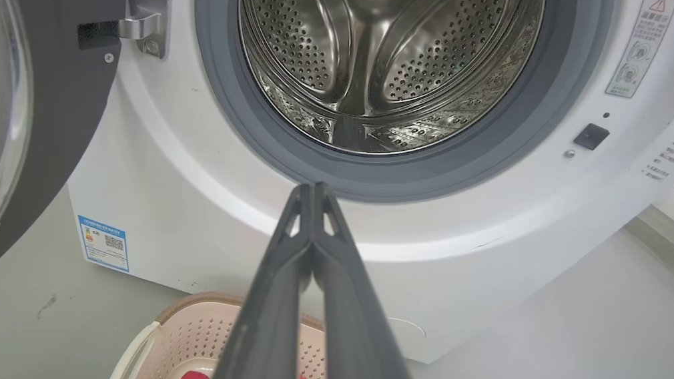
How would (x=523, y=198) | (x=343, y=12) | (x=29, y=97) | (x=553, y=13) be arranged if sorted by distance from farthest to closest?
1. (x=343, y=12)
2. (x=523, y=198)
3. (x=553, y=13)
4. (x=29, y=97)

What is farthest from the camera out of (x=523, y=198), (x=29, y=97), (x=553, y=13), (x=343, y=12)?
(x=343, y=12)

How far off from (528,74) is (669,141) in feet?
0.42

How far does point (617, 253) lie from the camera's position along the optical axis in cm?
119.5

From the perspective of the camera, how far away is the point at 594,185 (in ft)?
1.09

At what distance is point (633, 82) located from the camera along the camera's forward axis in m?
0.28

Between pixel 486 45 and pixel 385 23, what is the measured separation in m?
0.21

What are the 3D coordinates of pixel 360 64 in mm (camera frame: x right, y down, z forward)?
(47, -256, 670)

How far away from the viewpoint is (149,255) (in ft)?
1.54

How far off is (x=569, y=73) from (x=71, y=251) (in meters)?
0.71

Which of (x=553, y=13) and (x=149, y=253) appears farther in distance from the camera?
(x=149, y=253)

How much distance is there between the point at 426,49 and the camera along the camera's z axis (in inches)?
26.00

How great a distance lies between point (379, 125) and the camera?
0.72 m

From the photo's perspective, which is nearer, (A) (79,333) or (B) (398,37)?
(A) (79,333)

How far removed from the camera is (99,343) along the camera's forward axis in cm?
45.5

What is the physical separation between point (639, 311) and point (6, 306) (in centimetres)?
148.8

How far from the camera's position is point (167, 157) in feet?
1.14

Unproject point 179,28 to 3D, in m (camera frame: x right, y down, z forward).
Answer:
(-0.143, -0.145, 0.282)

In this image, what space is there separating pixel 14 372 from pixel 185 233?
0.29 meters

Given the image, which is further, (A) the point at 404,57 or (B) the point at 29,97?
(A) the point at 404,57

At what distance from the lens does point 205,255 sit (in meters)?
0.45

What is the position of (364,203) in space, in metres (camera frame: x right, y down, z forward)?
(0.031, 0.017, 0.393)

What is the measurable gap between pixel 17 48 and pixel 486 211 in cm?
40.7
